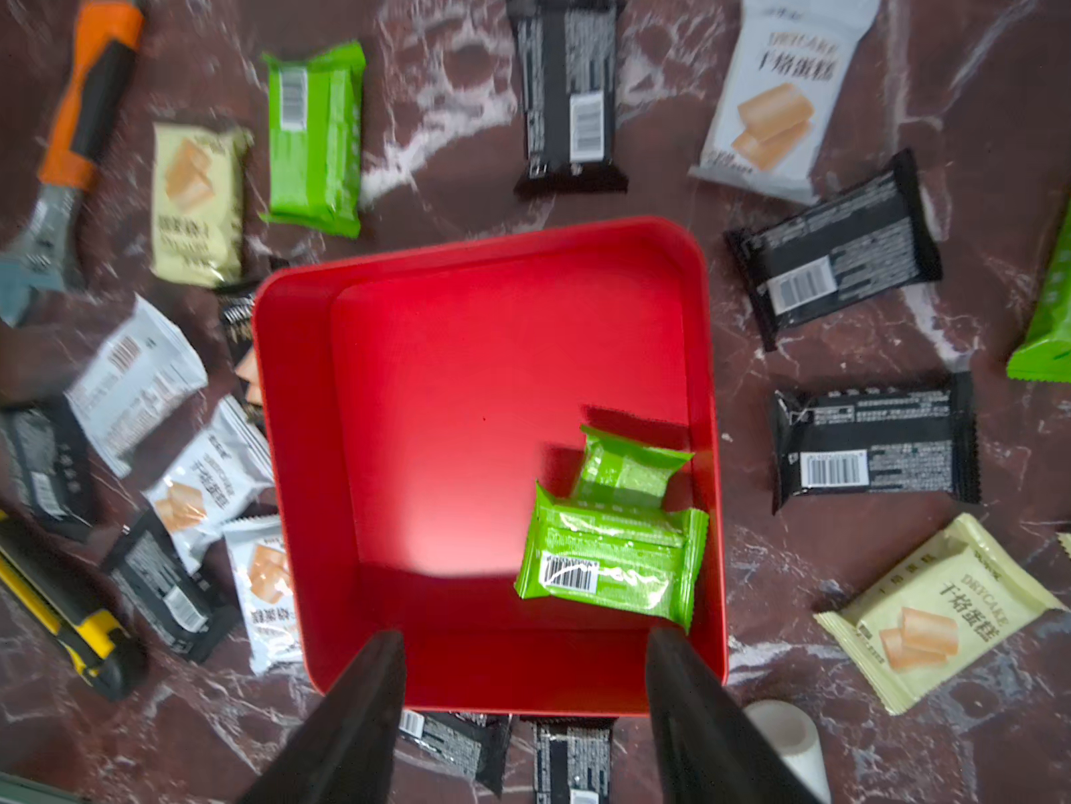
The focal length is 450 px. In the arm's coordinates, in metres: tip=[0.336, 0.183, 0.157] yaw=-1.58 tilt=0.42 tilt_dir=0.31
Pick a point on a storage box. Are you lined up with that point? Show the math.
Storage box: at (294, 487)
Spot straight below the gripper: (560, 496)
Gap right in the picture: about -0.120 m
Gap up in the picture: about 0.004 m
Picture right, in the arm's axes = (cos(yaw), sin(yaw)) = (cos(-1.58), sin(-1.58)) = (-0.009, -1.000)
Picture up, in the arm's axes = (-sin(yaw), cos(yaw)) = (1.000, -0.009)
Move = gap right * picture right + gap up * picture up = -0.120 * (-0.009, -1.000) + 0.004 * (1.000, -0.009) = (0.005, 0.120) m
New position = tip + move = (0.336, 0.183) + (0.005, 0.120) = (0.341, 0.303) m
Distance to move = sqrt(0.005^2 + 0.120^2) = 0.120 m
Lined up (within 0.02 m)? 0.120 >= 0.02, so no
